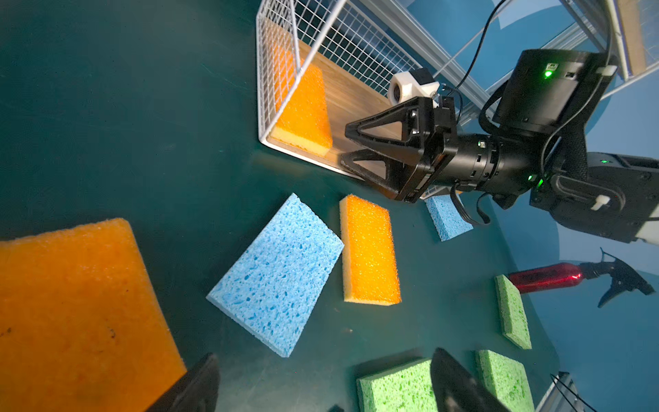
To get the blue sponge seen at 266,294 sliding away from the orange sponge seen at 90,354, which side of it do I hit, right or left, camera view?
left

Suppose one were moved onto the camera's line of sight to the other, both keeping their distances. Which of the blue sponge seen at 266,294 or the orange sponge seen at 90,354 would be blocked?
the blue sponge

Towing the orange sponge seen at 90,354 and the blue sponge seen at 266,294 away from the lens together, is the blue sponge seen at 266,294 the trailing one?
no

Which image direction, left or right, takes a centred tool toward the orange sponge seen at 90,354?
left

